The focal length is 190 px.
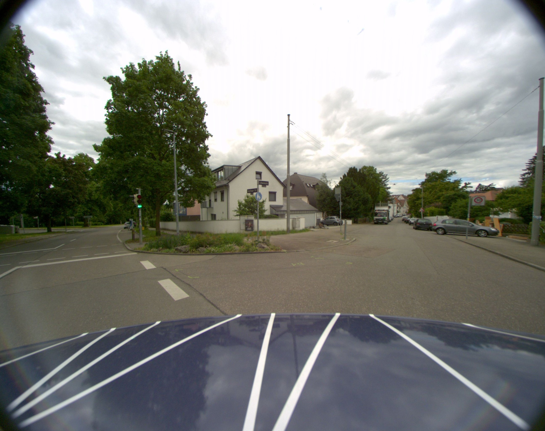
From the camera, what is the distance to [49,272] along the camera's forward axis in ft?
20.4

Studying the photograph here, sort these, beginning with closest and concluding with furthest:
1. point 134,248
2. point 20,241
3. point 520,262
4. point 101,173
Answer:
1. point 520,262
2. point 134,248
3. point 20,241
4. point 101,173

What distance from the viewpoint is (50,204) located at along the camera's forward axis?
95.1 feet

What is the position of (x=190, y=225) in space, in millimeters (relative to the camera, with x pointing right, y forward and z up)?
(-8544, 19619, -820)

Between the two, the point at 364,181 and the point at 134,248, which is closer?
the point at 134,248

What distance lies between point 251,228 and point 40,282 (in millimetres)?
11022

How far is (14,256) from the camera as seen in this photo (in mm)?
10038

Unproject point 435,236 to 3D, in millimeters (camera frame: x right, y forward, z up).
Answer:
(13248, 15640, -1546)

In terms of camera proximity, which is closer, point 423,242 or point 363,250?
point 363,250

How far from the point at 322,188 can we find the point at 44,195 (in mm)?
44150

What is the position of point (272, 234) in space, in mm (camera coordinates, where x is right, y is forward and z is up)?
(-66, 14109, -1277)

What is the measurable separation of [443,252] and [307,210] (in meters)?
20.1

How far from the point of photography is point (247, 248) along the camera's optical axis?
28.2 ft

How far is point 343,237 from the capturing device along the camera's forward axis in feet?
42.0

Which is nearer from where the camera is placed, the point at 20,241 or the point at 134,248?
the point at 134,248

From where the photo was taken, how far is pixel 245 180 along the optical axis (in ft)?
76.0

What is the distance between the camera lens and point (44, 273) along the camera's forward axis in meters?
6.16

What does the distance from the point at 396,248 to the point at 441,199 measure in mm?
52769

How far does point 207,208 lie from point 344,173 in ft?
104

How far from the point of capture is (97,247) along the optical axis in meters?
12.3

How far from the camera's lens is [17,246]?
49.6 ft

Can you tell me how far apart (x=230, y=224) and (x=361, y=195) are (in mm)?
26092

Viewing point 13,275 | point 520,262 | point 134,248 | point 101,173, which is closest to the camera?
point 13,275
